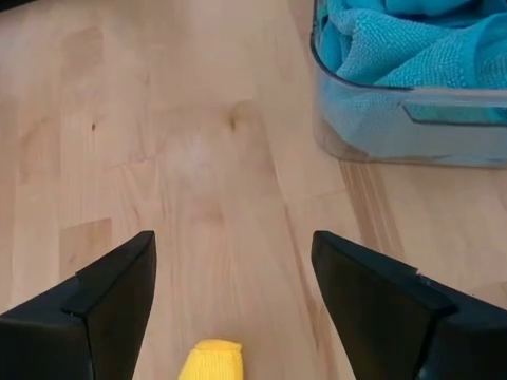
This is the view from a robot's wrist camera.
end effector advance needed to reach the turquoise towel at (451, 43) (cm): 7
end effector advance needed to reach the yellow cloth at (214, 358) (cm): 7
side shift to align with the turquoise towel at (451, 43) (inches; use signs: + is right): 4
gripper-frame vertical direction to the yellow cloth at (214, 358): down
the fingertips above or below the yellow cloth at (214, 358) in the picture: above
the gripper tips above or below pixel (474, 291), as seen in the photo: above
